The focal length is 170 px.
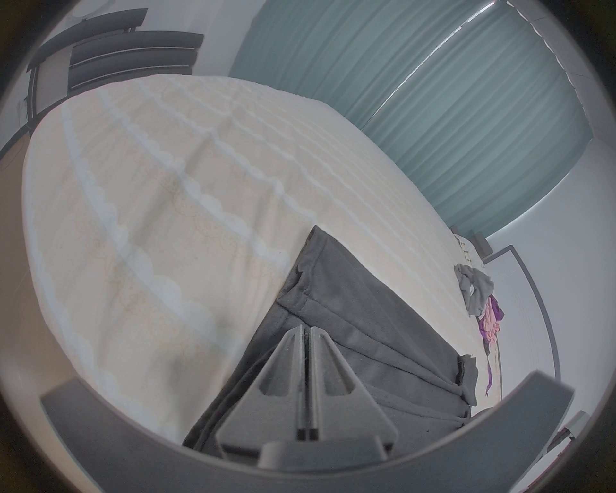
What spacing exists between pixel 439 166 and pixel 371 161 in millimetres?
1202

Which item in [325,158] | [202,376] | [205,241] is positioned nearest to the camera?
[202,376]

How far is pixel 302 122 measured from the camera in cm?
40.1

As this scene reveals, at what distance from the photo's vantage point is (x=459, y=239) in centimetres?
118.4

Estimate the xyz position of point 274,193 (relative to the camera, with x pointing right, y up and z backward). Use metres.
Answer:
(-0.039, 0.062, -0.187)

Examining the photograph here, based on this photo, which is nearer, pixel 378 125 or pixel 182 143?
pixel 182 143

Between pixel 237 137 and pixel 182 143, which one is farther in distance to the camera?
pixel 237 137

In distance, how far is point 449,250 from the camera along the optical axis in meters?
0.68

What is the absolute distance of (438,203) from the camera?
4.532 ft

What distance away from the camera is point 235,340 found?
0.10m

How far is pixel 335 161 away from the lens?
1.151ft

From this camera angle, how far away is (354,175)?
0.37 meters

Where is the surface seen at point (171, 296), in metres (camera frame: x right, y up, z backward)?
(-0.089, -0.032, -0.087)

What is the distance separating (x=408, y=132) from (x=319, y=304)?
1.69m

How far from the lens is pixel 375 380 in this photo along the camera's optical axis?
0.387ft

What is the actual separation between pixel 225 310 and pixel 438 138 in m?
1.81

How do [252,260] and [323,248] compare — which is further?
[323,248]

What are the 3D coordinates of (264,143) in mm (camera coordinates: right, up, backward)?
(-68, 164, -234)

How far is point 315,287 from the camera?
13.4 centimetres

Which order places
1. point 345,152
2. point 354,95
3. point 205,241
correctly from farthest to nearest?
point 354,95 → point 345,152 → point 205,241

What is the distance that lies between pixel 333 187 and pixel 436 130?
157.2cm

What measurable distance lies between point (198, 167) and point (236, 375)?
0.19m

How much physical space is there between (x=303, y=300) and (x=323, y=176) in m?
0.23
